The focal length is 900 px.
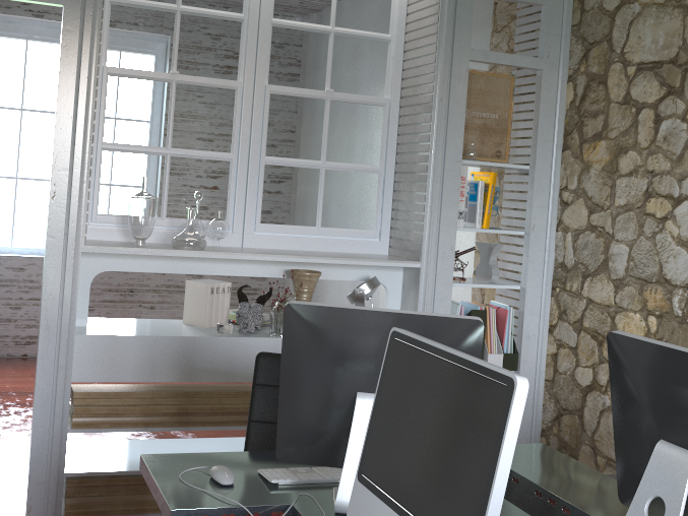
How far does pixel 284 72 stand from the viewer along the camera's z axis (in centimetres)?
410

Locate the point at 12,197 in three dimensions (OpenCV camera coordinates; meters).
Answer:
(-2.64, -0.48, 7.03)

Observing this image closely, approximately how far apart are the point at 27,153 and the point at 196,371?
13.3ft

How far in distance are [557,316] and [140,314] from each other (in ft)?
13.4

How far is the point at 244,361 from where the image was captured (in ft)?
12.4

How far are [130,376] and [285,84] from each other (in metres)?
1.48

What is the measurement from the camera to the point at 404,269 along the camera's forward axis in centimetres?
423

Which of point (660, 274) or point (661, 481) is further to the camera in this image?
point (660, 274)

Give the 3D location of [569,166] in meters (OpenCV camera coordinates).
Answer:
(1.04, -0.43, 4.21)

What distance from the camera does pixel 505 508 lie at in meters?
2.34

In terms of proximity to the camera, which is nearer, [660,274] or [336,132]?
[660,274]

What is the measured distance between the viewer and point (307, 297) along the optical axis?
3.93 meters

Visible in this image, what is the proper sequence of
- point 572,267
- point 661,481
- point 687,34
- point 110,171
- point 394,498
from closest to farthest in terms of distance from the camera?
point 394,498, point 661,481, point 687,34, point 110,171, point 572,267

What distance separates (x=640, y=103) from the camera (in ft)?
12.4

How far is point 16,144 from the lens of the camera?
6997 millimetres

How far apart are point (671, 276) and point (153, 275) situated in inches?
186

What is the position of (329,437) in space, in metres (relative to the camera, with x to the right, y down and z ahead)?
(-0.04, 0.44, 2.27)

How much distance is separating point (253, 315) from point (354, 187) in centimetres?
83

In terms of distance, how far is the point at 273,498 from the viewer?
225 cm

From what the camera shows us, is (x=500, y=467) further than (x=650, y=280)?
No

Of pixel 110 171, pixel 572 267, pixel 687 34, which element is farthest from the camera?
pixel 572 267

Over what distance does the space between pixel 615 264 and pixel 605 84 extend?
797mm

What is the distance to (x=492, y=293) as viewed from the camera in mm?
4797
